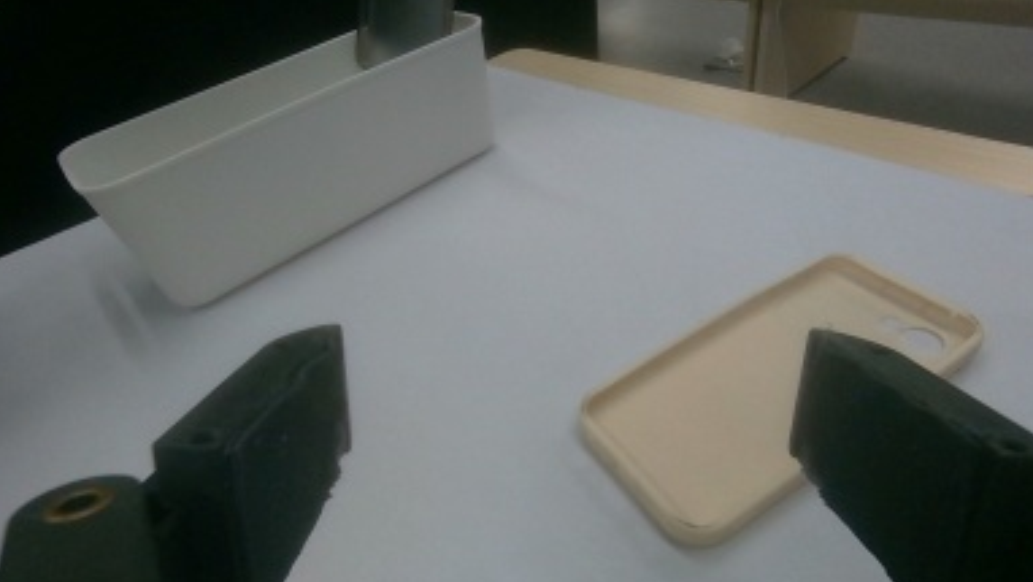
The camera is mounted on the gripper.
1. Camera distance of the beige phone case (centimeters)?
24.9 centimeters
2. Check the length of the long white bin. (in centimeters)
26.0 centimeters
3. Quick one: depth of the long white bin (centimeters)?
34.4 centimeters
4. Any idea how far the beige phone case located at x=685, y=426 is from the long white bin located at x=239, y=174 (centimeters)?
28.4 centimeters
